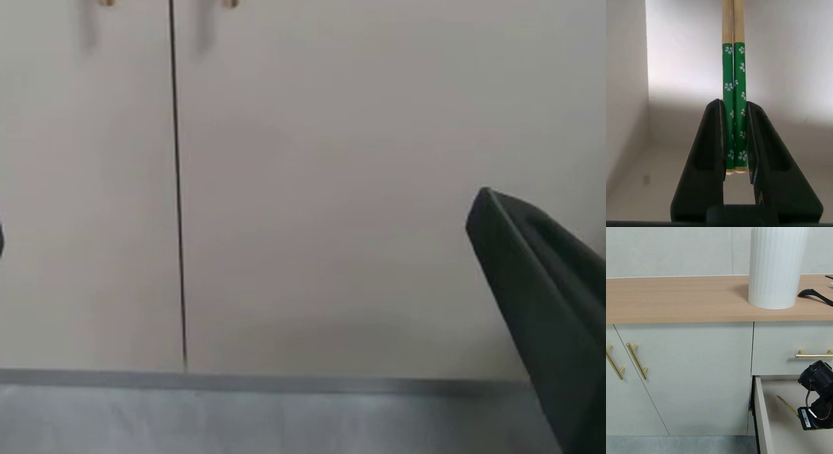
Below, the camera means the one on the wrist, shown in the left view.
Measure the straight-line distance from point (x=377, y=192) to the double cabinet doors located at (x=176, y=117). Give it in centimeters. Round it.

roughly 16 cm

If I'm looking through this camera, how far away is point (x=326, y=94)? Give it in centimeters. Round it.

It's about 44 cm away.

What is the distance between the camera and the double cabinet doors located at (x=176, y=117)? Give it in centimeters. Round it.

Its depth is about 44 cm.

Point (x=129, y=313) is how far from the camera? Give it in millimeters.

The depth is 568 mm.

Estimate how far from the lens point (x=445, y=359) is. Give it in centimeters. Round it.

About 65 cm.

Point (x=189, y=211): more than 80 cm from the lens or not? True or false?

false

